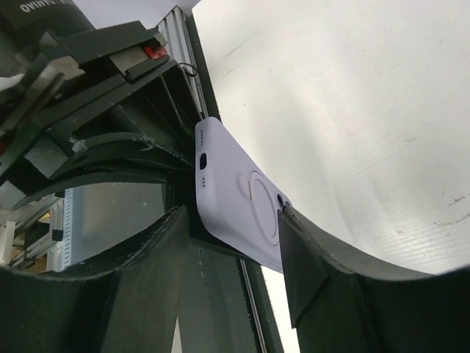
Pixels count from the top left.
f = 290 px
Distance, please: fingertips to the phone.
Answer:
approx. 1.7 cm
